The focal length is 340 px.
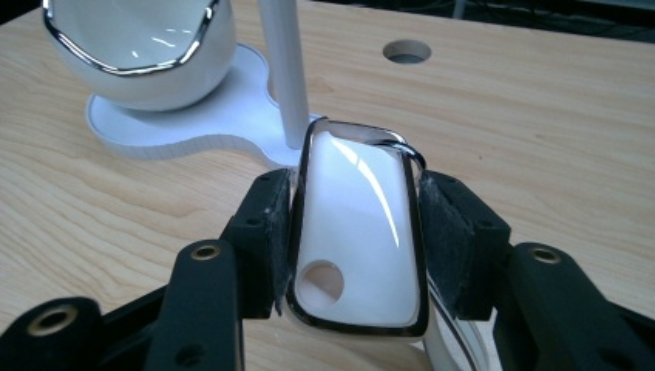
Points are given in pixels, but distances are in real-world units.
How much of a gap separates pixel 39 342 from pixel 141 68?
0.225 meters

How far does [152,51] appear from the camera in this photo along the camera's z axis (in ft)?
0.995

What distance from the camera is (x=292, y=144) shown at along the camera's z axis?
0.801 feet

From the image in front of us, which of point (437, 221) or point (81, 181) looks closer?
point (437, 221)

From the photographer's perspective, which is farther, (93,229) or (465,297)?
(93,229)

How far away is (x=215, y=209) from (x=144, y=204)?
0.055 meters

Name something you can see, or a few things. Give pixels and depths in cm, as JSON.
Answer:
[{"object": "table", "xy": [407, 53], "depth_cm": 37.1}, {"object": "post", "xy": [285, 73], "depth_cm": 18.7}]

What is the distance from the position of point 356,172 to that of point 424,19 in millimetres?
353

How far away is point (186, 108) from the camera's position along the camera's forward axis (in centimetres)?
29.1

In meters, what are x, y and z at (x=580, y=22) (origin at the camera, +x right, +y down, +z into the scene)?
(1.182, -0.760, 1.556)

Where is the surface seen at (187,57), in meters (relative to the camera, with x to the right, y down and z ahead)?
(-0.098, -0.090, 0.236)

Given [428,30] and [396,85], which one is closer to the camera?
[396,85]

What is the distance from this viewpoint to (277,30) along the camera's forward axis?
16.8 centimetres

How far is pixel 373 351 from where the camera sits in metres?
0.170

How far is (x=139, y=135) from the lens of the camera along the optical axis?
27.3 cm

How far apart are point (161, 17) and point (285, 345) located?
11.73 inches

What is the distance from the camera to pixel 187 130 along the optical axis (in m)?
0.272

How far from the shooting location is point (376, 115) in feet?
0.940
